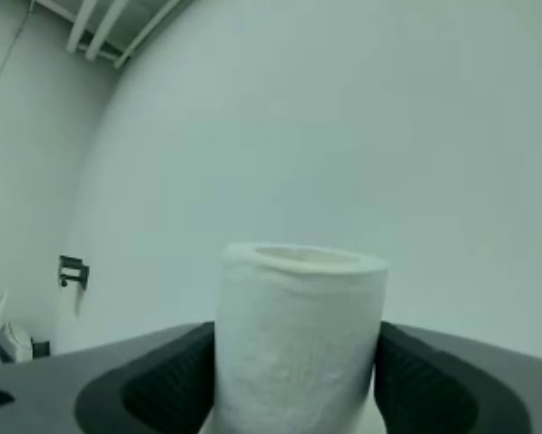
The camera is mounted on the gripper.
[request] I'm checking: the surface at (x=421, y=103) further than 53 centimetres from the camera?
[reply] no
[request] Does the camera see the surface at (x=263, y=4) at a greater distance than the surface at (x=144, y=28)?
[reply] no
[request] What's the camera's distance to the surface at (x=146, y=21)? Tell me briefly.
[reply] Somewhere near 157.1 centimetres.
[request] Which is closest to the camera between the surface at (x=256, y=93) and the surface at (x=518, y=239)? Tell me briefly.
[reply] That's the surface at (x=518, y=239).
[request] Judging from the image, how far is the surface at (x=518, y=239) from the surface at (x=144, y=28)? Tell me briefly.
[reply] It's about 204.9 centimetres.
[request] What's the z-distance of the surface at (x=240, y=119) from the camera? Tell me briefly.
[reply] The surface at (x=240, y=119) sits about 47.1 centimetres away.
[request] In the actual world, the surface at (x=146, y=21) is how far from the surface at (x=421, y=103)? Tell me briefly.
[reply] ~218.9 centimetres
